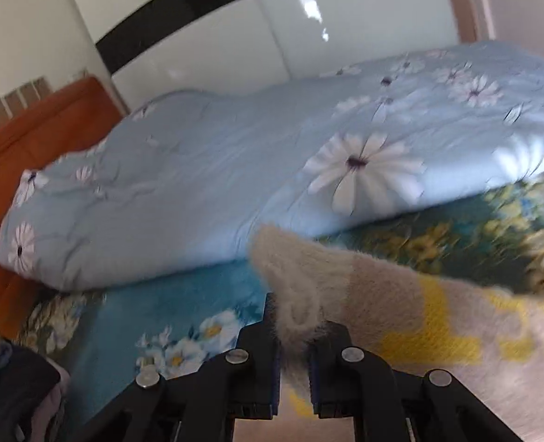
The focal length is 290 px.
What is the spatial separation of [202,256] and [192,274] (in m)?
0.048

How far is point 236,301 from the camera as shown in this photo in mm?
408

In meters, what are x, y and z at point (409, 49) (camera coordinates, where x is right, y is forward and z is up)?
(0.713, 1.200, 0.923)

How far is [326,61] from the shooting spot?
4.384ft

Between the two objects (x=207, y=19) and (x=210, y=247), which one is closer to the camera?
(x=210, y=247)

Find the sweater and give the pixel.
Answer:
[453,326]

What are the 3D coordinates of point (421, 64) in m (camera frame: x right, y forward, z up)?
(0.534, 0.829, 0.578)

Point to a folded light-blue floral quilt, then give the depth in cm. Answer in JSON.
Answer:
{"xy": [290, 168], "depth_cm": 51.4}

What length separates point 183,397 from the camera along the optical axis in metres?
0.064

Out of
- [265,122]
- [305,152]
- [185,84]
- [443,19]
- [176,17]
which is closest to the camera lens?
[305,152]

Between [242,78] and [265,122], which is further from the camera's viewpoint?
[242,78]

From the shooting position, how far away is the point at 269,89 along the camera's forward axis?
1.196 metres

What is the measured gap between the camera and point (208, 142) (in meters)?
0.911

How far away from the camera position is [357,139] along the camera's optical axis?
510 millimetres

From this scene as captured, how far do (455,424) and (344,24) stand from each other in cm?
159.4

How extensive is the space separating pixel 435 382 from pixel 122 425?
82mm

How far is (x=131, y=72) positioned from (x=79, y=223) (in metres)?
1.261

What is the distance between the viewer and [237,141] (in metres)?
0.775

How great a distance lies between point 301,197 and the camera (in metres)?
0.431
